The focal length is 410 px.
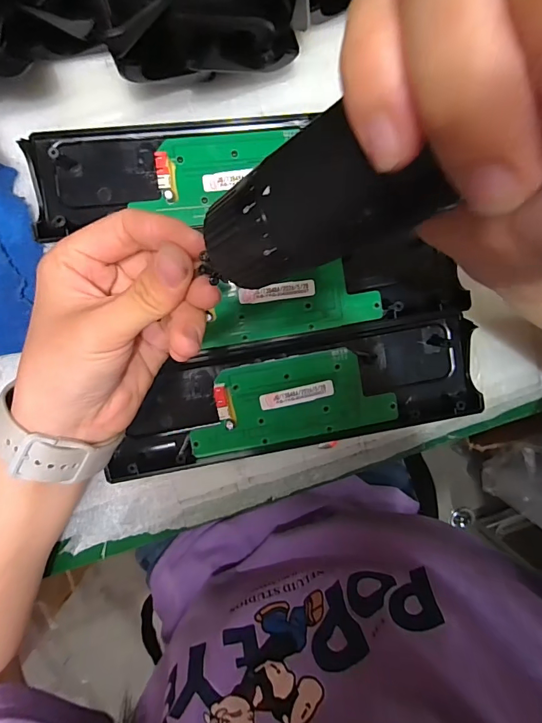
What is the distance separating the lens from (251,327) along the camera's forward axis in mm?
266

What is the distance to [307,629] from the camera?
25.5cm

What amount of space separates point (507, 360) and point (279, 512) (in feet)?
0.766

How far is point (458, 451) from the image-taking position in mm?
1132

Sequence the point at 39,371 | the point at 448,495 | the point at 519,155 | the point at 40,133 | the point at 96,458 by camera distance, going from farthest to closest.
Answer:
the point at 448,495 > the point at 40,133 > the point at 96,458 > the point at 39,371 > the point at 519,155

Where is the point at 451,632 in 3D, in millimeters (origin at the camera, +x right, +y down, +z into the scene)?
(95, 143, 216)

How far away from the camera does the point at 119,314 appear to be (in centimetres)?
17.2

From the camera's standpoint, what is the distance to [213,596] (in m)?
0.315

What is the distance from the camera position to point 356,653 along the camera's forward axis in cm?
23.1

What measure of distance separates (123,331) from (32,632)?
654 millimetres

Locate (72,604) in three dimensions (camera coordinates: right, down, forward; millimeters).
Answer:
(-520, 637, 1073)

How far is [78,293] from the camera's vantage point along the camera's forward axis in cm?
18.4

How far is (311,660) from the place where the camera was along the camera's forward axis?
9.33 inches

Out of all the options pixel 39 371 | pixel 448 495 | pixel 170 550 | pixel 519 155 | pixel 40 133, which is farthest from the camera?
pixel 448 495

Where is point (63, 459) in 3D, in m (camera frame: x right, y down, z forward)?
(-0.097, 0.046, 0.192)

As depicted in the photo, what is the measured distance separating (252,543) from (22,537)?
0.703 ft

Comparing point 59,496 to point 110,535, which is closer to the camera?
point 59,496

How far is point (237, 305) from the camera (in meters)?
0.264

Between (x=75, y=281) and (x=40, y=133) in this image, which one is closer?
(x=75, y=281)

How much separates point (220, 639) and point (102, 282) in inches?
8.99

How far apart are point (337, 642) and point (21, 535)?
186mm

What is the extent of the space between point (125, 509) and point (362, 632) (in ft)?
0.559

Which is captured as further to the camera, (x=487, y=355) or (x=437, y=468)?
(x=437, y=468)
